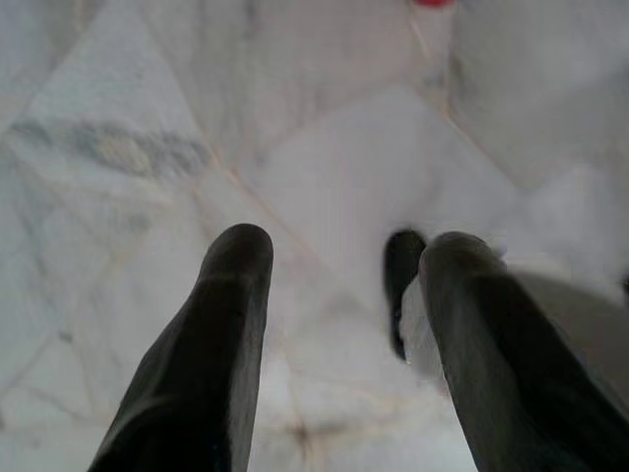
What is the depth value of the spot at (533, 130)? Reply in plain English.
Roughly 577 mm.

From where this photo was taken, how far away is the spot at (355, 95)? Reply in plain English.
614 mm from the camera.

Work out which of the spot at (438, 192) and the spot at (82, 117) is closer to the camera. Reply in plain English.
Pretty sure it's the spot at (438, 192).

